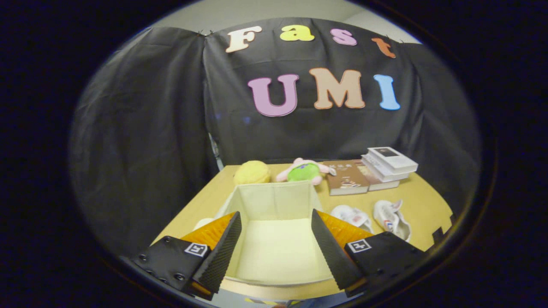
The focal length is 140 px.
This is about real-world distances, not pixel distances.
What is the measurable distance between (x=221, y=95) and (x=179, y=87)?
0.324m

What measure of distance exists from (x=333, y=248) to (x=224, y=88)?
1054 mm

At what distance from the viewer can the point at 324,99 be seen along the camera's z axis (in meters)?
0.777

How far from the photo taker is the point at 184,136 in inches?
27.65

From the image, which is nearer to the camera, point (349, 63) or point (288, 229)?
point (288, 229)

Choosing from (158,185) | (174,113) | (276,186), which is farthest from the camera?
(174,113)

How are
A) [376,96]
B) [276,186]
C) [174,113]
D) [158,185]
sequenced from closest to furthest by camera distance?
[276,186]
[158,185]
[174,113]
[376,96]

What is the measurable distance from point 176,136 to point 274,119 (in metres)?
0.621

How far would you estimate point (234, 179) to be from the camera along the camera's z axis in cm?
58.9

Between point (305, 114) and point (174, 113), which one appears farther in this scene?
point (305, 114)

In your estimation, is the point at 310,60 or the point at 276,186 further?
the point at 310,60

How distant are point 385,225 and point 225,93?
114.7cm

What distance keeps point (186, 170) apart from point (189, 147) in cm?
16.2

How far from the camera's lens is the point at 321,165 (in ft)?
2.027

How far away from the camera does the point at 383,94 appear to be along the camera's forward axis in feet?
2.189

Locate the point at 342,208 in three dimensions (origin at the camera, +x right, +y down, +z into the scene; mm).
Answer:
(195, 170, 363)

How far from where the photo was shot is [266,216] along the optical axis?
38.6 centimetres

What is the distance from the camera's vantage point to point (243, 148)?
98.4 centimetres

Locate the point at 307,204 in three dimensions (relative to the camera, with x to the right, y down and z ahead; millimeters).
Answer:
(83, 143, 363)

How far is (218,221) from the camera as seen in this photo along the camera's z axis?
117mm

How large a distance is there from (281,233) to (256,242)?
7.6 cm

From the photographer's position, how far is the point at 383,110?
715mm

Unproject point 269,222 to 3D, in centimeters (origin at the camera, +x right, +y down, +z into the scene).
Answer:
(-2.1, 21.7, 38.1)
